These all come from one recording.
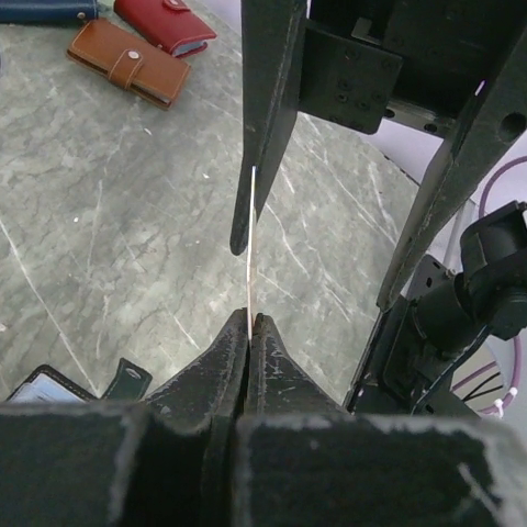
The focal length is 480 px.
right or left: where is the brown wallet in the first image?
left
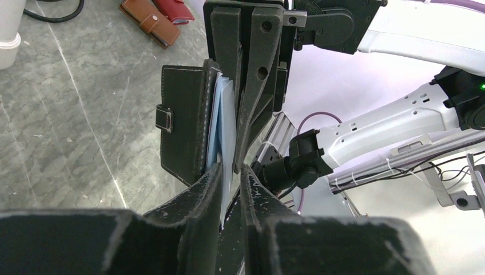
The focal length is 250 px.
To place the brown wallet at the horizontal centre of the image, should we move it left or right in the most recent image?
right
